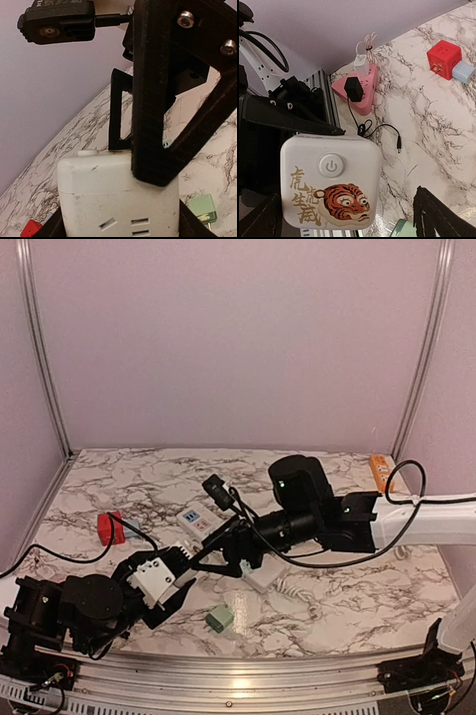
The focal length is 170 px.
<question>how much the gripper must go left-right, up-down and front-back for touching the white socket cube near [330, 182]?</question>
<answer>8 mm left, 18 mm up and 1 mm forward to get there.</answer>
